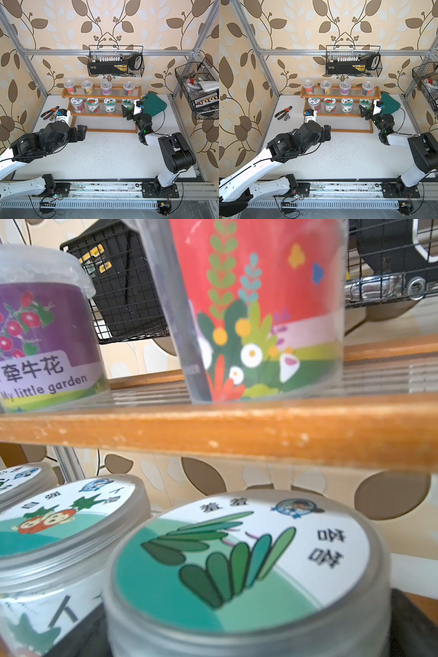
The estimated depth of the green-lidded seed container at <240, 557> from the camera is 7.2 cm.
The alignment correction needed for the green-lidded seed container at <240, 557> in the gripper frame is 0.2 cm to the left and 3.3 cm up.
